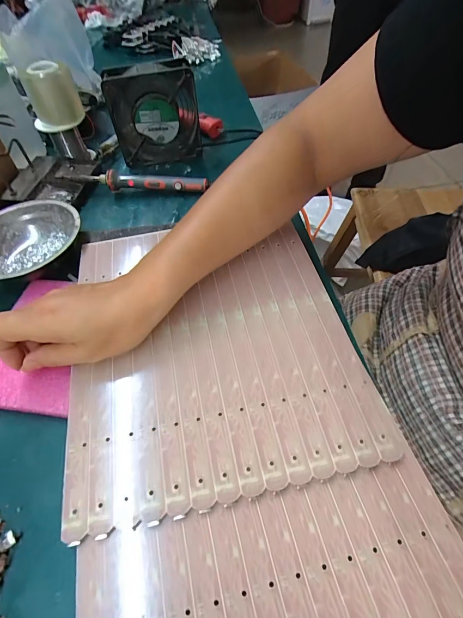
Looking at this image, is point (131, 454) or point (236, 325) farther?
point (236, 325)

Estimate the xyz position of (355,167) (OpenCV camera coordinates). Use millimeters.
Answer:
(115, -131, 307)

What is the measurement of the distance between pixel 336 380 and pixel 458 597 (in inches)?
5.65

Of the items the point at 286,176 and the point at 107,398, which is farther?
the point at 286,176

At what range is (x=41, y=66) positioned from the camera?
17.24 inches

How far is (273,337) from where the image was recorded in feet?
0.975

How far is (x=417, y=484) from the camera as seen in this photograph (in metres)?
0.231

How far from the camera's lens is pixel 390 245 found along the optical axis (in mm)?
644

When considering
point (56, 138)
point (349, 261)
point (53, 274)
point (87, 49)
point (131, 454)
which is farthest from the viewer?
point (349, 261)

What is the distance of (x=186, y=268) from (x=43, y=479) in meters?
0.197

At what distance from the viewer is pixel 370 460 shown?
0.780ft

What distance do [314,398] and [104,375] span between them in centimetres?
17.1

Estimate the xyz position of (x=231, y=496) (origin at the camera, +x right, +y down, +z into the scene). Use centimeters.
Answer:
(0.0, 12.8, 22.7)

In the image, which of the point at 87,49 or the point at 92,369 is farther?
the point at 87,49

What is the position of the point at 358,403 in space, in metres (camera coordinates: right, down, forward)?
(0.100, 0.075, 0.262)

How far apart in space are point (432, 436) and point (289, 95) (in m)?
1.360

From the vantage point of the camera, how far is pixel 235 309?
0.315 metres

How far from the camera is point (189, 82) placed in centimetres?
44.9

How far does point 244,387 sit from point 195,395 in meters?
0.041

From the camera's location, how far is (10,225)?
0.408m

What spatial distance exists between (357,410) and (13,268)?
0.396 m

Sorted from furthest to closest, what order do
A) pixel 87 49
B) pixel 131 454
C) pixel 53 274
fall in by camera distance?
pixel 87 49 → pixel 53 274 → pixel 131 454

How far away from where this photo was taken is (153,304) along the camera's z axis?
0.273m
